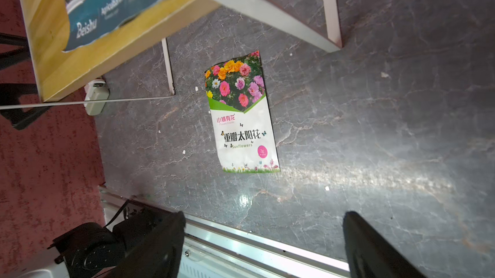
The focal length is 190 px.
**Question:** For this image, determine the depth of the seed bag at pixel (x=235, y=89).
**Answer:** About 0.270 m

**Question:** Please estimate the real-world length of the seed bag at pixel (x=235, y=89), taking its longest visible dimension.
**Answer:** About 0.150 m

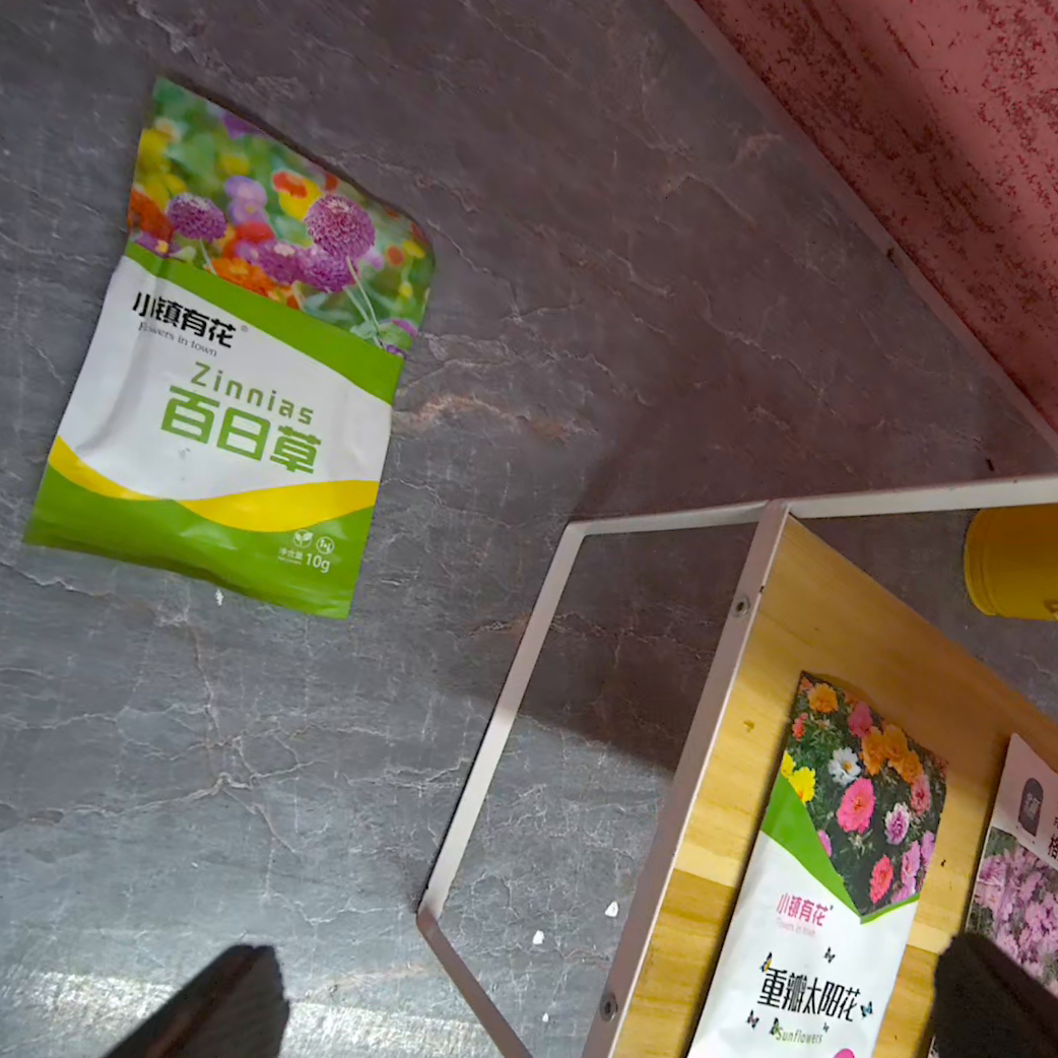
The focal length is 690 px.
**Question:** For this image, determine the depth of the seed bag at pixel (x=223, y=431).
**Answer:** About 0.281 m

